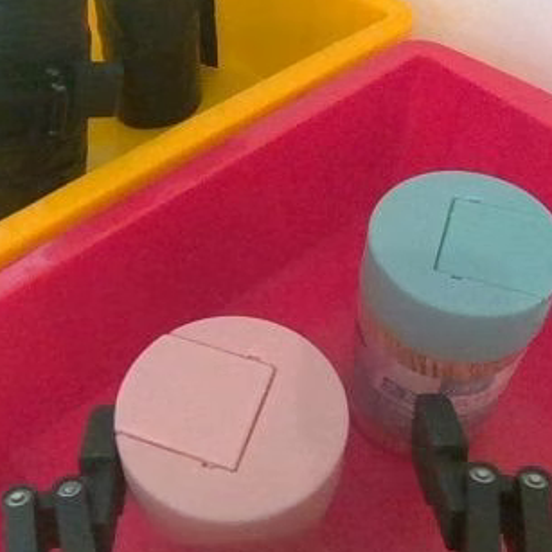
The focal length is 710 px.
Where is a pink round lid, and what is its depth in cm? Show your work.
Position in the image: (229, 407)
Endpoints: (117, 429), (346, 429)
Size in the image = 346 - 117 = 229 px
Physical size: about 4.9 cm
Depth = focal length * physical size / size in the image = 710 * 4.9 / 229 = 15.2 cm
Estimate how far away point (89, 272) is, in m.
0.198
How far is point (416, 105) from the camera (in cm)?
25.4
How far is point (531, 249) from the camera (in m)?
0.166
